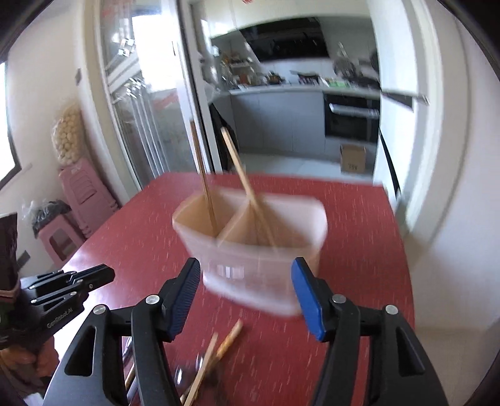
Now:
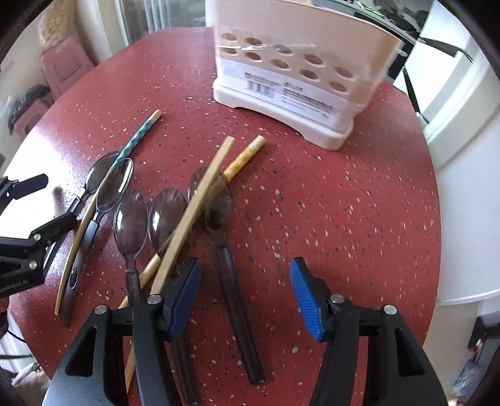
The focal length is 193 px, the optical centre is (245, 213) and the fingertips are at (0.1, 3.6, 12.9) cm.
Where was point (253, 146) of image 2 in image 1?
[233, 334]
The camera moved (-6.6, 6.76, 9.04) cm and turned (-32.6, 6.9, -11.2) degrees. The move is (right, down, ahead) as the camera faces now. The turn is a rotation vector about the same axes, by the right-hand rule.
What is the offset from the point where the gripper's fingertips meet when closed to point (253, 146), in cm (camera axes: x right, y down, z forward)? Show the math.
Same point in image 1: (233, 334)
Lens distortion: too large to triangulate
Depth by eye ≈ 15.9 cm
Right of the camera ≈ 0.7 cm
Down from the camera ≈ -5.8 cm
From the fingertips = (right, down, depth) - fingertips = (0.7, -5.8, 15.9) - (0.1, 3.6, 12.9) = (0.6, -9.4, 3.0) cm
Between the fingers? no
